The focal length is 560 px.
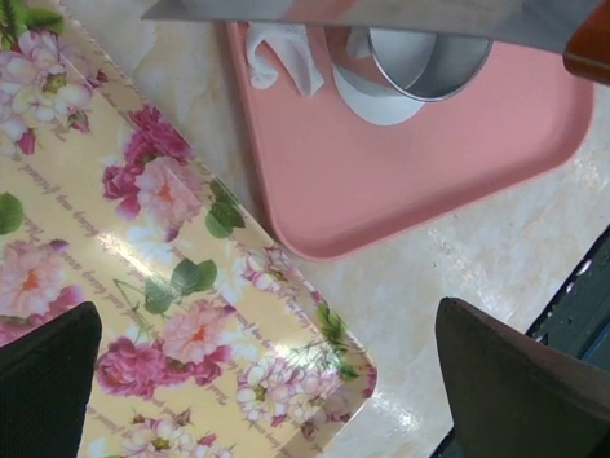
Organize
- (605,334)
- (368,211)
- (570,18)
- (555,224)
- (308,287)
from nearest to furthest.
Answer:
(570,18), (308,287), (368,211), (555,224), (605,334)

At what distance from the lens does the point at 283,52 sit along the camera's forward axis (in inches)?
9.92

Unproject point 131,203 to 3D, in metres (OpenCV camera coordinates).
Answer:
(-0.074, -0.011, 0.233)

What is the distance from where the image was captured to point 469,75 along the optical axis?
284mm

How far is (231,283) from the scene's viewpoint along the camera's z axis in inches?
10.56

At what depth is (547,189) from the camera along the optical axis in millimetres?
367

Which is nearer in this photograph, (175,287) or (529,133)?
(175,287)

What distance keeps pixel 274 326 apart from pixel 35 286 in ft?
0.387

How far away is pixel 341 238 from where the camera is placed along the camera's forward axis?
11.57 inches

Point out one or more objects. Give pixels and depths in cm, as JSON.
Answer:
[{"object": "cutter", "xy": [429, 61], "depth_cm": 29.0}, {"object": "white disc", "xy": [371, 100], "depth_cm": 28.2}]

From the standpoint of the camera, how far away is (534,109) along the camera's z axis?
1.113ft

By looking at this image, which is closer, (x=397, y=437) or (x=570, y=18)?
(x=570, y=18)

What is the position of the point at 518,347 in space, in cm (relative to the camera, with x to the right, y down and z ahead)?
(4.0, 2.2, 10.7)

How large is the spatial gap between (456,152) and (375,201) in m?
0.058

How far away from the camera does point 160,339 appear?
0.255 metres

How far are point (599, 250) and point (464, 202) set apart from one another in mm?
147

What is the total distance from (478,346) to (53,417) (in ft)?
0.292

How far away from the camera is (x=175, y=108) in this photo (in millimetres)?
237
